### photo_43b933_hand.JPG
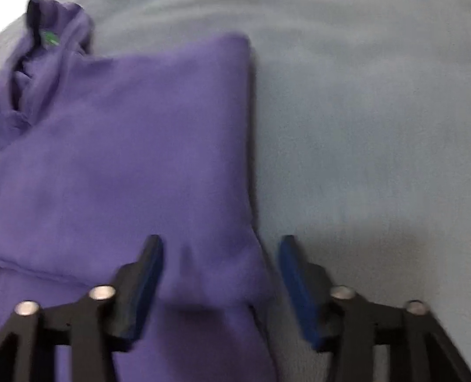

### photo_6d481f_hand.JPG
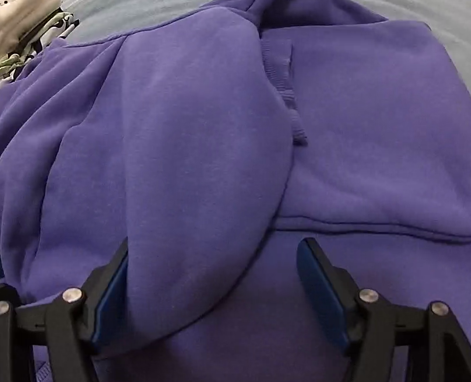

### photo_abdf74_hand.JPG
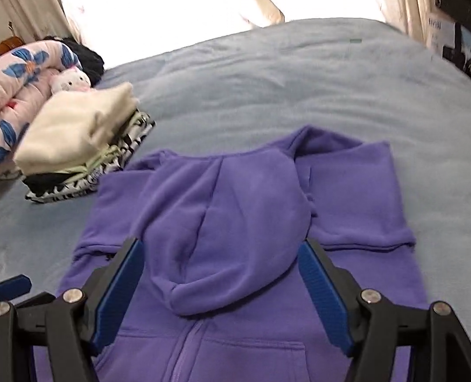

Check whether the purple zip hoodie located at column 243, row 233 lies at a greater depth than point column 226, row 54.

No

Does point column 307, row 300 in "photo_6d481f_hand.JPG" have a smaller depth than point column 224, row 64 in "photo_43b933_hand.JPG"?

Yes

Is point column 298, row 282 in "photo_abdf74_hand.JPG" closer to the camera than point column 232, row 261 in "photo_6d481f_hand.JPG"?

No

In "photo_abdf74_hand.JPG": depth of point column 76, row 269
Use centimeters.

35.3

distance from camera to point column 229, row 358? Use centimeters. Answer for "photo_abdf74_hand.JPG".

23.5

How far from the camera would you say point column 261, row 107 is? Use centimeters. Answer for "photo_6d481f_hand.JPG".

12.5

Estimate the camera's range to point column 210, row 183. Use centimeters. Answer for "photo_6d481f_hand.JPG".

11.5

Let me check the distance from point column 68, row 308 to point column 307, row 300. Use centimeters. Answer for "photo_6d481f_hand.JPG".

9.1

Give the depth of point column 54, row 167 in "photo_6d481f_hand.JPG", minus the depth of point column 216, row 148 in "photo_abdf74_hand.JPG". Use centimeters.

-38.1

